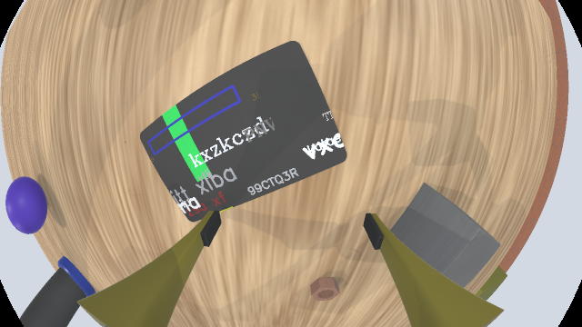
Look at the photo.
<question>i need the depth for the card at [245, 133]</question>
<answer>77mm</answer>
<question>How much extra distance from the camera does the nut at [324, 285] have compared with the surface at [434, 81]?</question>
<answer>32mm</answer>
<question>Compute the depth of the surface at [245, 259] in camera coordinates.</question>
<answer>101mm</answer>
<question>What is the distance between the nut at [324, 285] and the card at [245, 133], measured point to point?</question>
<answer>97mm</answer>
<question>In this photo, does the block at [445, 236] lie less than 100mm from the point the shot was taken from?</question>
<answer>yep</answer>
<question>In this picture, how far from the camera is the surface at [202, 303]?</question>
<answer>123mm</answer>
